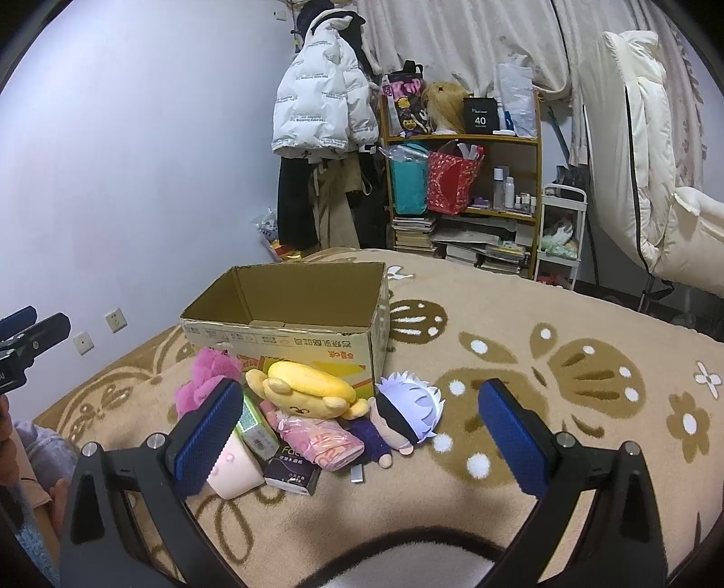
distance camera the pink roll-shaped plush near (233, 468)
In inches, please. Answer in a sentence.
The distance between the lens and the pink roll-shaped plush near (233, 468) is 7.8 in.
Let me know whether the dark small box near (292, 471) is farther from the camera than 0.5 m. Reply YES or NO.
NO
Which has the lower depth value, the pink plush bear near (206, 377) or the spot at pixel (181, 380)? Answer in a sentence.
From the camera's viewpoint, the closer of the pink plush bear near (206, 377) and the spot at pixel (181, 380) is the pink plush bear near (206, 377).
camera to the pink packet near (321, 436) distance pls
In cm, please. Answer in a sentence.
The depth of the pink packet near (321, 436) is 22.5 cm.
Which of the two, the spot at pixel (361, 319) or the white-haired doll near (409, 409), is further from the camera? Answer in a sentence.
Seen from the camera, of the spot at pixel (361, 319) and the white-haired doll near (409, 409) the further one is the spot at pixel (361, 319).
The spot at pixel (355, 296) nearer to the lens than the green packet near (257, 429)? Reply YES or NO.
NO
